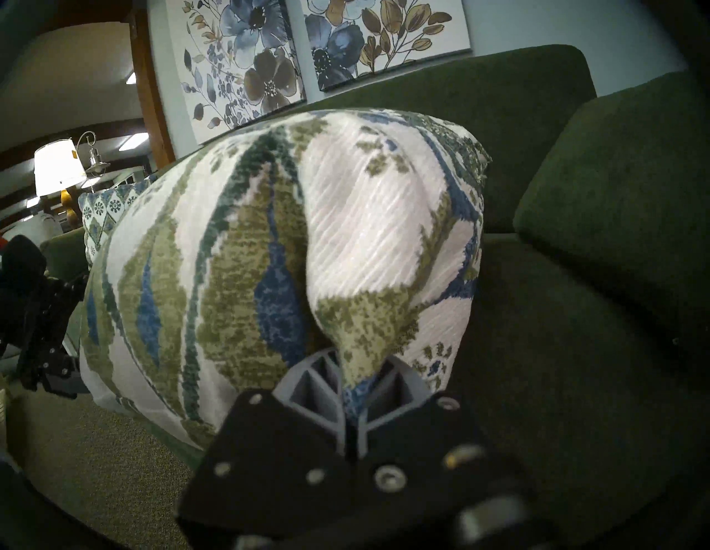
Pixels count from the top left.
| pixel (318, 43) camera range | 983mm |
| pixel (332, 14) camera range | 902mm |
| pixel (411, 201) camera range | 90mm |
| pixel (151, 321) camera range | 116mm |
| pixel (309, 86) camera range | 1102mm |
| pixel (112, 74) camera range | 2275mm |
